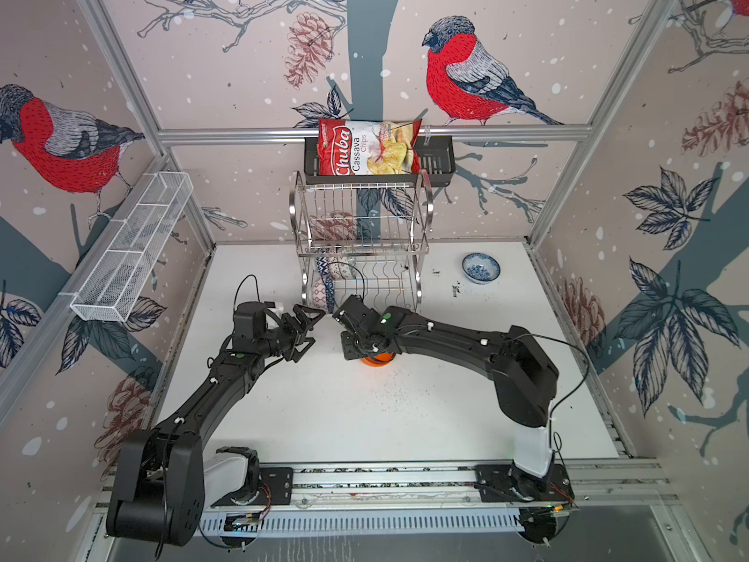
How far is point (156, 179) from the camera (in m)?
0.92
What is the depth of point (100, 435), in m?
0.75
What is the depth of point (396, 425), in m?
0.83
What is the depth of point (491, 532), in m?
0.70
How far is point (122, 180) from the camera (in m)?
0.85
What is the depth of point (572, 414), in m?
0.86
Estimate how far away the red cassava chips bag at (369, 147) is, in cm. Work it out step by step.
Endpoints: (369, 118), (369, 176)
True size ≈ 14.6 cm
Apparent size = 176 - 118 = 58 px
Focal length ≈ 340 px
Depth = focal length * true size / apparent size = 340 * 14.6 / 58 = 85.6 cm
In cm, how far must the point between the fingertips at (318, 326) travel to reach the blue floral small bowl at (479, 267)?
60.8
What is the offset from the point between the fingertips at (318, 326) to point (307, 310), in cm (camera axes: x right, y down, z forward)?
-1.9, -4.6, -5.2
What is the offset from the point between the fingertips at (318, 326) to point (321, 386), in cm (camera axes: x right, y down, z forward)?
0.4, 16.7, 5.2
